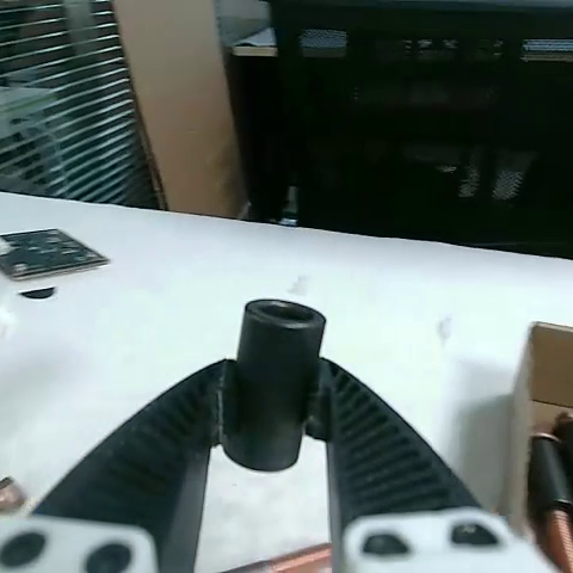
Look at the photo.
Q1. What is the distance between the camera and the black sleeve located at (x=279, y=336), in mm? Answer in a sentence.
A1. The range from the camera to the black sleeve located at (x=279, y=336) is 122 millimetres.

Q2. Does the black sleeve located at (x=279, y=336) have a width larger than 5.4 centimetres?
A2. No.

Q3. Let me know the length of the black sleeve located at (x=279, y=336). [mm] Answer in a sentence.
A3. The longest visible dimension of the black sleeve located at (x=279, y=336) is 41 millimetres.

